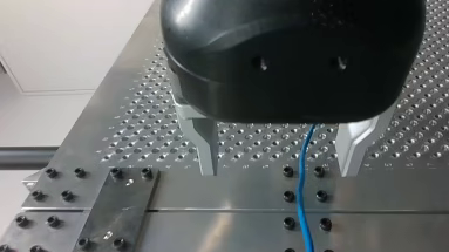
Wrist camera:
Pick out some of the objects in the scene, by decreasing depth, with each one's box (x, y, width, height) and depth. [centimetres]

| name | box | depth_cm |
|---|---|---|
| black bolt | [45, 168, 12, 10] | 36.4 |
| black bolt | [74, 168, 12, 10] | 36.3 |
| black bolt | [141, 168, 11, 11] | 34.9 |
| black bolt | [283, 166, 10, 11] | 34.6 |
| black bolt | [30, 190, 13, 12] | 34.3 |
| black bolt | [314, 166, 11, 12] | 34.3 |
| black bolt | [61, 190, 13, 12] | 34.0 |
| black bolt | [284, 191, 11, 12] | 32.7 |
| black bolt | [317, 190, 11, 12] | 32.5 |
| black bolt | [15, 216, 14, 11] | 32.4 |
| black bolt | [46, 216, 14, 11] | 32.0 |
| black bolt | [284, 217, 11, 13] | 30.6 |
| black bolt | [320, 218, 12, 14] | 30.4 |
| black bolt | [77, 238, 14, 13] | 29.3 |
| black bolt | [113, 238, 14, 14] | 29.2 |

